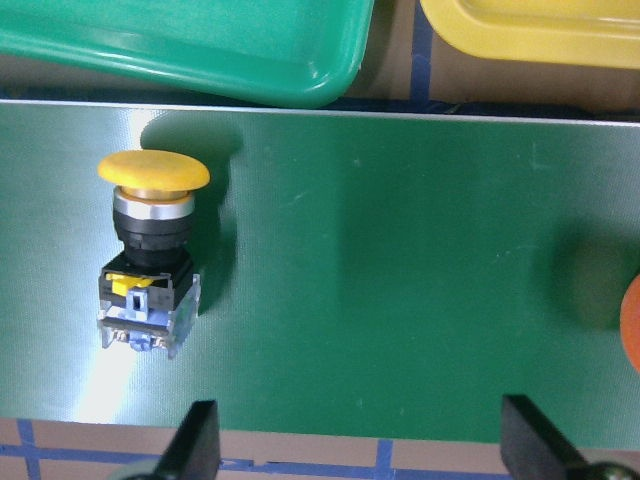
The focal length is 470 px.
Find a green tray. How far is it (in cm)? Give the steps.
Pixel: (281, 52)
Opposite edges: (12, 53), (363, 53)
Size in the image = 363 - 12 = 351 px
Physical size ≈ 16.7 cm
Distance = focal length · physical size / size in the image = 470 · 16.7 / 351 = 22.4 cm
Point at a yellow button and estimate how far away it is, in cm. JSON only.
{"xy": [161, 170], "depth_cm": 16.6}
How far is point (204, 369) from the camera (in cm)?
21.4
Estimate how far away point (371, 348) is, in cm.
20.8
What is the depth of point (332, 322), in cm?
20.6
